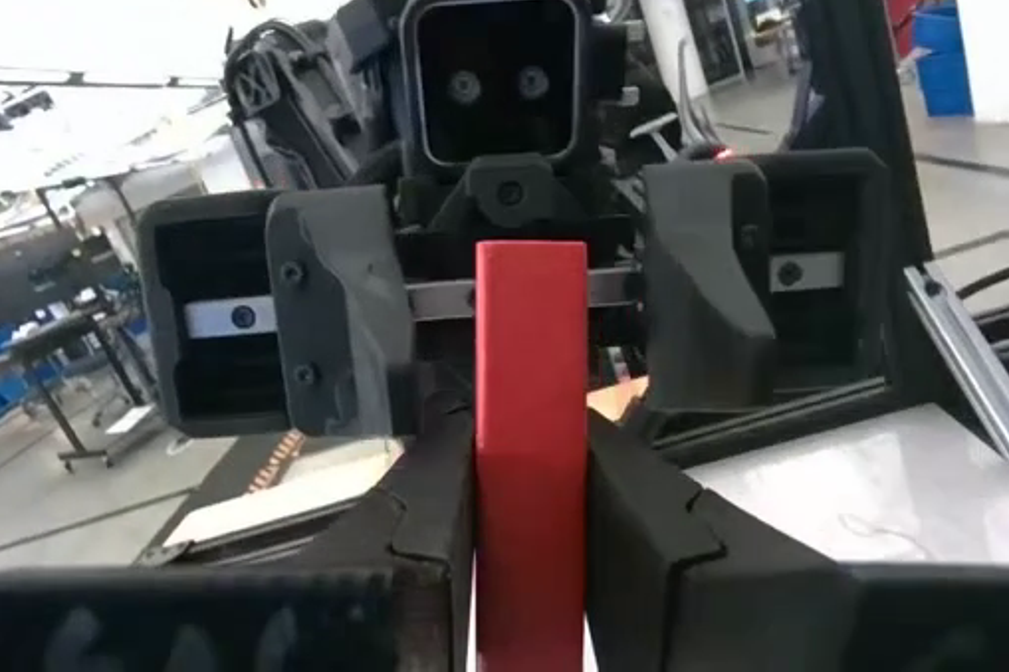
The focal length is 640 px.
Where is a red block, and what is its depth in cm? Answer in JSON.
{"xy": [532, 274], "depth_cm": 8.5}
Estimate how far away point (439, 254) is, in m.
0.17
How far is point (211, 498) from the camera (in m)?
2.95
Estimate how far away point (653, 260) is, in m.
0.14
